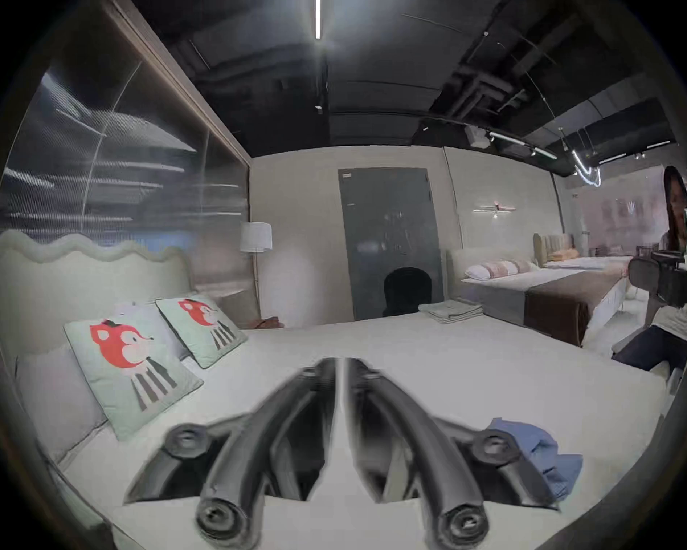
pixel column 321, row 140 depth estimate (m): 2.83
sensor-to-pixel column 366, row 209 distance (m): 2.90
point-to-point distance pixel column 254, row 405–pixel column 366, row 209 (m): 2.81
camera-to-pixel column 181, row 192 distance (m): 1.28
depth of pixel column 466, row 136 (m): 2.93
